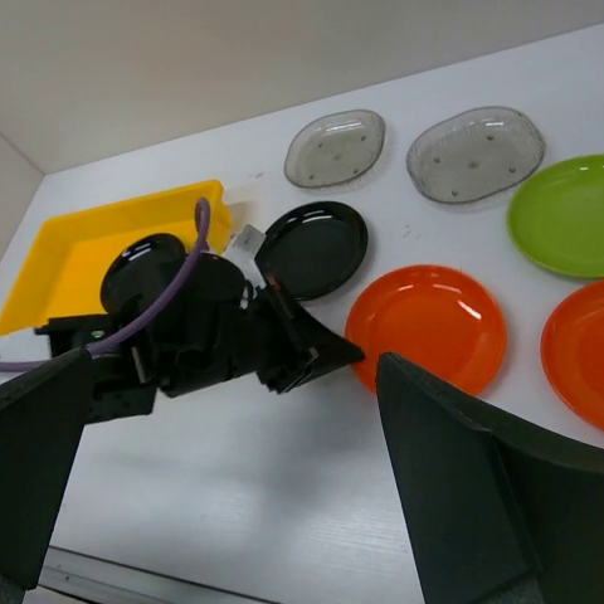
Prompt: How far must I push the gripper forward so the fingertips line up with the orange plate located at 432,315? No need to be exact.
Response: Approximately 24 centimeters

Prompt: lateral offset of the orange plate located at 432,315 from the gripper fingers? No need to be exact.
Response: 19 centimeters to the right

